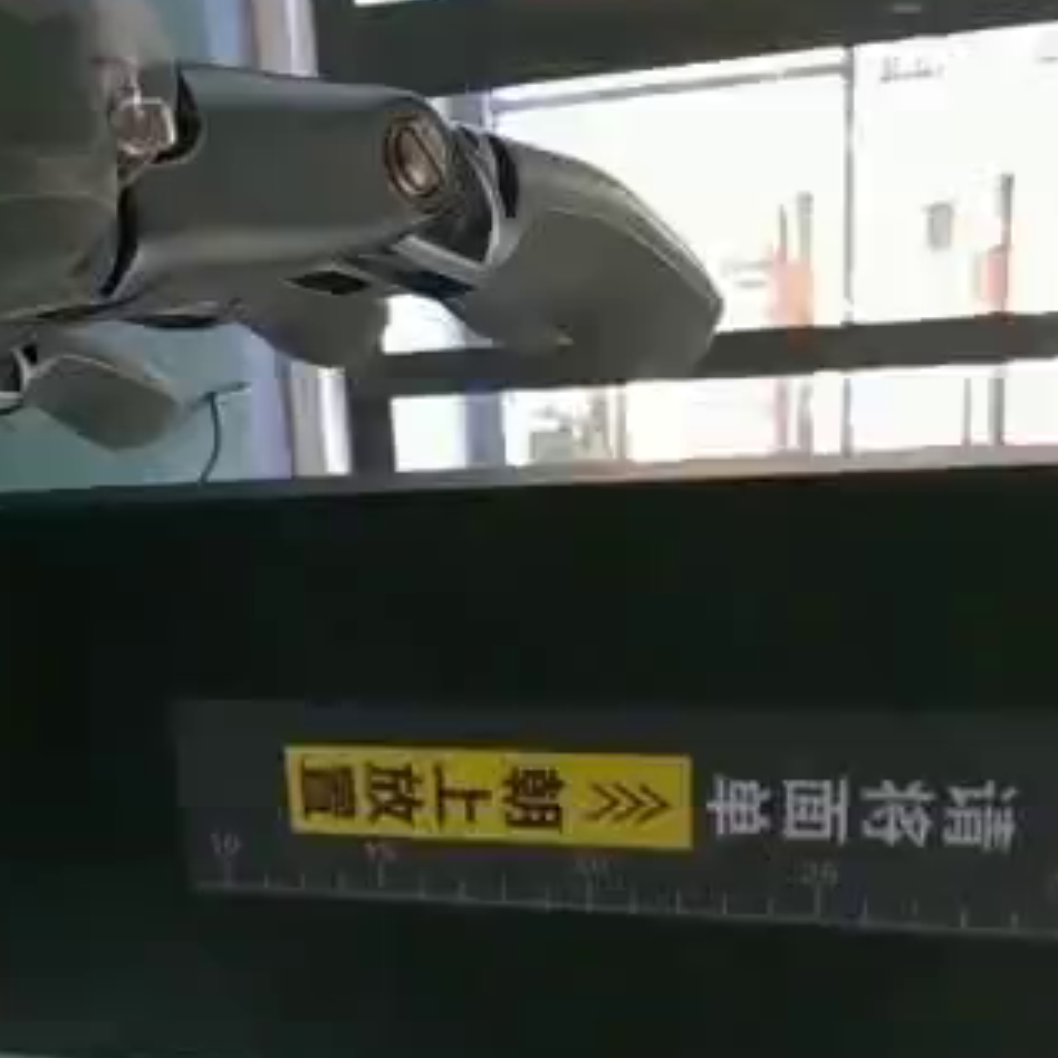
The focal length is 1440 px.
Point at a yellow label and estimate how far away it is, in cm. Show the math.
Position in the image: (366, 791)
Opposite edges: (287, 786), (692, 804)
Apparent size = √((692 - 287)² + (804 - 786)²) = 405 px
Real size ≈ 8.0 cm
Distance = focal length × real size / apparent size = 1440 × 8.0 / 405 = 28.4 cm
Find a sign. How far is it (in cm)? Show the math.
Position in the image: (828, 818)
Opposite edges: (650, 910), (653, 713)
Apparent size = √((653 - 650)² + (910 - 713)²) = 197 px
Real size ≈ 3.8 cm
Distance = focal length × real size / apparent size = 1440 × 3.8 / 197 = 27.8 cm
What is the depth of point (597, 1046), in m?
0.28
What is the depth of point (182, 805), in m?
0.30
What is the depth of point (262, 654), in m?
0.28
